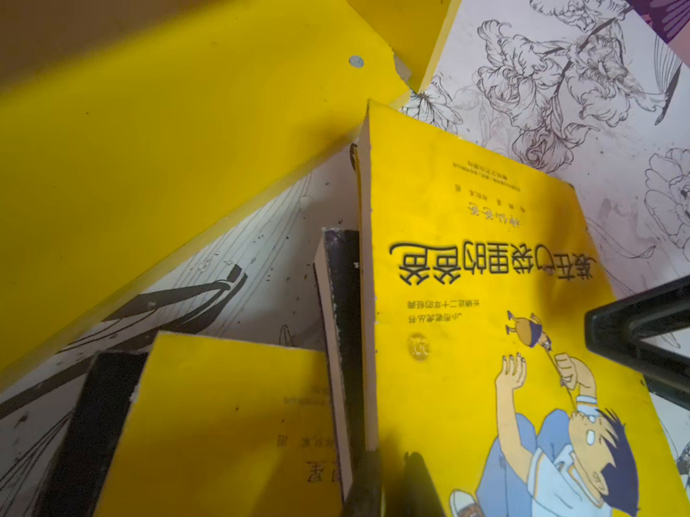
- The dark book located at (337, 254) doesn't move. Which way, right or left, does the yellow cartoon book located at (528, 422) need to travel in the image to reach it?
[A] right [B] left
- [B]
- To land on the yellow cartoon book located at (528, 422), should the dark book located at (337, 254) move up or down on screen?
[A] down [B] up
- [A]
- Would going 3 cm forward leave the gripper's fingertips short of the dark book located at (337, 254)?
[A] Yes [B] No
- [A]
